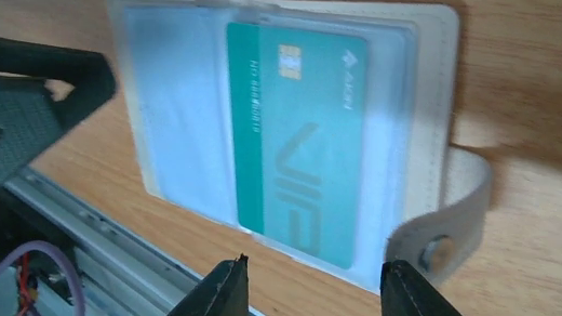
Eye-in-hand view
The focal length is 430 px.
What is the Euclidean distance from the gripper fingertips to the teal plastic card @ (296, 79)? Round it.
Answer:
3 inches away.
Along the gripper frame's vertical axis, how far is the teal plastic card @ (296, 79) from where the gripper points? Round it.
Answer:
Move the gripper 1 inch up.
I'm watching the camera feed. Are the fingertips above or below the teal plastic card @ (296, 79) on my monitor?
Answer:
In the picture, the fingertips are below the teal plastic card @ (296, 79).
